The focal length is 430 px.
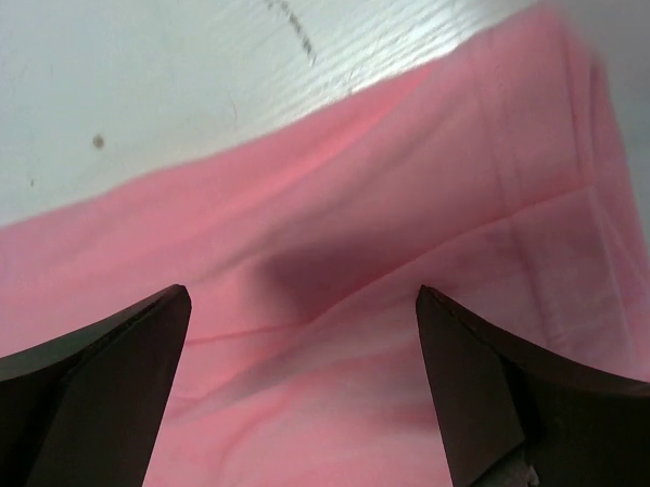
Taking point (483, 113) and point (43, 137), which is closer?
point (483, 113)

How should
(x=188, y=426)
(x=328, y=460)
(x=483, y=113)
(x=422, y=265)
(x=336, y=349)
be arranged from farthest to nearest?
1. (x=188, y=426)
2. (x=328, y=460)
3. (x=336, y=349)
4. (x=422, y=265)
5. (x=483, y=113)

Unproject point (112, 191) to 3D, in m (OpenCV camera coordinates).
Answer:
(-0.102, -0.025, 0.203)

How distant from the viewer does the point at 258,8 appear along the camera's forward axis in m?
0.155

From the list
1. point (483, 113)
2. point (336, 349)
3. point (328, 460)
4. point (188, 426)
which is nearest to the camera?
point (483, 113)

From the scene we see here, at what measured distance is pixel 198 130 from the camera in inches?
7.01

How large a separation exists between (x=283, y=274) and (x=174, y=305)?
0.193ft

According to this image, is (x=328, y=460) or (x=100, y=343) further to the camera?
(x=328, y=460)

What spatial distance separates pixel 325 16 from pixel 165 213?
0.109 meters

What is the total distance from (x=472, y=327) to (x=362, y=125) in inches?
3.30

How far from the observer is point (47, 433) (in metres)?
0.071

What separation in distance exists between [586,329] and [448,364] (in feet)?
0.215

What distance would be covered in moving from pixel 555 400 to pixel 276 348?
14.6 centimetres

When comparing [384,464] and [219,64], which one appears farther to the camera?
[384,464]

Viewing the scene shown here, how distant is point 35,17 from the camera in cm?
19.1

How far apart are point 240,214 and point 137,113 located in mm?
65

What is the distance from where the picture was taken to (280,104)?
0.533 feet

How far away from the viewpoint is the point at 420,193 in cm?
15.4

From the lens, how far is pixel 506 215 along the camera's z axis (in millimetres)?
146

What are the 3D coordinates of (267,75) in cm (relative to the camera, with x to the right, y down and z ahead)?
(-2.2, -6.4, 16.1)

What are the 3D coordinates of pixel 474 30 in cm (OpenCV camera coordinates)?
(4.7, -6.7, 13.4)

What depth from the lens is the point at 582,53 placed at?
12.6 cm

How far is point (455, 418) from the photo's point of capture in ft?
0.359
